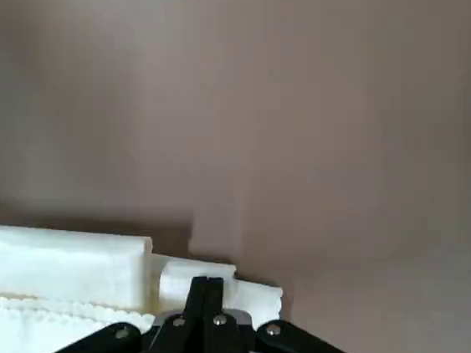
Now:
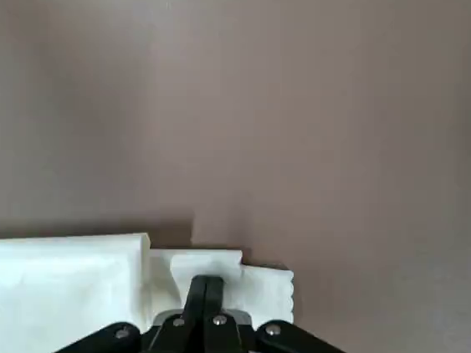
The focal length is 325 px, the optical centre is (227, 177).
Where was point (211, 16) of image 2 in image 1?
[193, 38]
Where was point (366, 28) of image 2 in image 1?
[337, 49]
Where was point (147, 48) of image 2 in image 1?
[134, 68]
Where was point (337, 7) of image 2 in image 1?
[310, 30]
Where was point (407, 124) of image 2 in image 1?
[375, 138]
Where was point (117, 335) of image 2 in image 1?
on the gripper
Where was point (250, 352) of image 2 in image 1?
on the gripper
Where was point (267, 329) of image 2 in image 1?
on the gripper
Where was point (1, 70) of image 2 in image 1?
out of view
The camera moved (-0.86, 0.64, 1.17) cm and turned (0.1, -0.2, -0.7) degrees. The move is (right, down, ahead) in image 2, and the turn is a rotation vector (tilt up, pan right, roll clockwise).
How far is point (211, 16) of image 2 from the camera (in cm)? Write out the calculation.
Same point in image 1: (193, 38)
Lens distortion: small
With the camera's turn undone = (193, 38) rotated by (-0.1, 0.2, 0.7) degrees = (196, 38)
Parallax in y = 38 − 16 = 22 px
Pixels from centre = 38 − 177 = -139 px
Depth = (focal length × move down − pixels from centre × move ahead) / parallax = (325 × 0.64 − (-139) × 1.17) / 22 = (208 − (-162.63)) / 22 = 370.63 / 22 = 16.8 cm
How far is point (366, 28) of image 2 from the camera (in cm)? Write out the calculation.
Same point in image 1: (337, 49)
Lens distortion: small
With the camera's turn undone = (337, 49) rotated by (-0.1, 0.2, 0.7) degrees = (340, 51)
Parallax in x = 340 − 366 = -26 px
Pixels from centre = 340 − 227 = 113 px
Depth = (focal length × move right − pixels from centre × move ahead) / parallax = (325 × (-0.86) − 113 × 1.17) / (-26) = (-279.5 − 132.21) / (-26) = -411.71 / (-26) = 15.8 cm
